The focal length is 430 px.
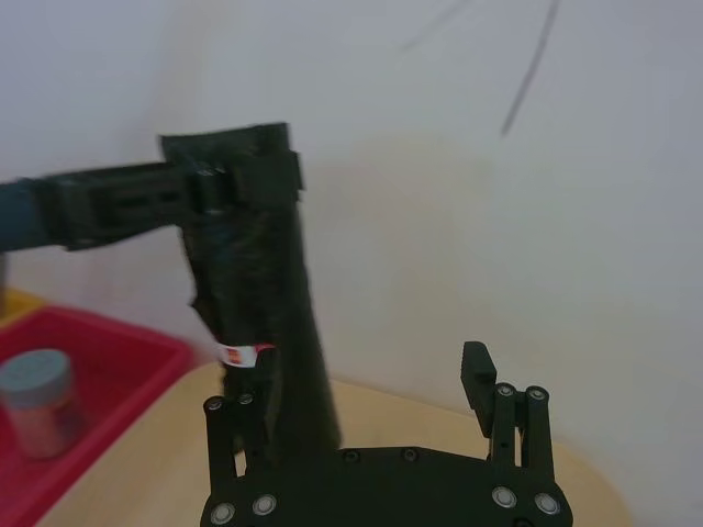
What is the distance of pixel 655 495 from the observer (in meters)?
0.337

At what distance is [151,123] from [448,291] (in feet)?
0.905

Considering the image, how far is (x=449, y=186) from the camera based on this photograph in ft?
0.957

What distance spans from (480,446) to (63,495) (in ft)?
0.997

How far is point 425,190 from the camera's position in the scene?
0.981ft

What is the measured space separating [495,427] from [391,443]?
0.880 feet

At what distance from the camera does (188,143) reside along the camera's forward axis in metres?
0.151

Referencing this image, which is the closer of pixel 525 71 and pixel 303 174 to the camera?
pixel 525 71

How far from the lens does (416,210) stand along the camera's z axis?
1.011ft

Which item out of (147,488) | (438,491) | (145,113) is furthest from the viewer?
(145,113)

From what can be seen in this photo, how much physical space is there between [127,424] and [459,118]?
330mm

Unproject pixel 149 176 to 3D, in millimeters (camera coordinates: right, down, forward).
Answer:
(-67, -29, 141)

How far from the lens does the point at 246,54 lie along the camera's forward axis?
11.82 inches

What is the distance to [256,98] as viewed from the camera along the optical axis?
12.31 inches

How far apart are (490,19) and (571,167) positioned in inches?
3.91

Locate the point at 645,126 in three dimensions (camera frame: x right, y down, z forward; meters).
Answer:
(0.165, -0.078, 0.242)

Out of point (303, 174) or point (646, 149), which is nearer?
point (646, 149)

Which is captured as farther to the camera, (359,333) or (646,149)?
(359,333)

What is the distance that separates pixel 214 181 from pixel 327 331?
25.5 cm

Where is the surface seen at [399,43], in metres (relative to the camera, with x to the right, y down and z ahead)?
(0.028, -0.135, 0.262)

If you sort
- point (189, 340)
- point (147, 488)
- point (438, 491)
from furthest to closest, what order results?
point (189, 340), point (147, 488), point (438, 491)

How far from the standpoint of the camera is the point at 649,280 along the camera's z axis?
0.273m

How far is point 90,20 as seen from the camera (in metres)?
0.328
